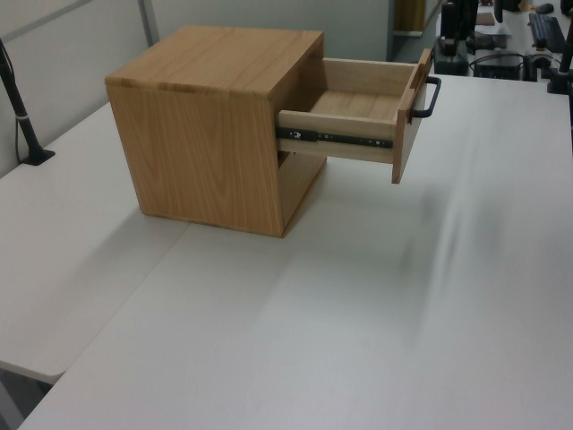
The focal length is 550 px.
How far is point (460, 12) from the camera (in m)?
1.018
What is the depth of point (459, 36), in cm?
111.4
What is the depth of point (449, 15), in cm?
99.2
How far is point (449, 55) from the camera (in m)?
1.057
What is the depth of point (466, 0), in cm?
101.9
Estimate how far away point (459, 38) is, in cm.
111.6
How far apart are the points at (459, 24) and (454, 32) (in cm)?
3.2
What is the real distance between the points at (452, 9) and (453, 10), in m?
0.002
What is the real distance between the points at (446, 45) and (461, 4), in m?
0.075
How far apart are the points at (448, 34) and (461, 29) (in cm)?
11.6
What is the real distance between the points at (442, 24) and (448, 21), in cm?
1.1
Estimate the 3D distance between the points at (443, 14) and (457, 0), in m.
0.038
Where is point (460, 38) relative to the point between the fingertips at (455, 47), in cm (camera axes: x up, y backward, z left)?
2.5, -2.7, -1.9
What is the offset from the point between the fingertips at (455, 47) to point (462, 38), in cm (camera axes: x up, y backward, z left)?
2.6, -2.4, -2.2
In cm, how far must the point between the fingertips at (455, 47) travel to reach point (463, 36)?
4.2
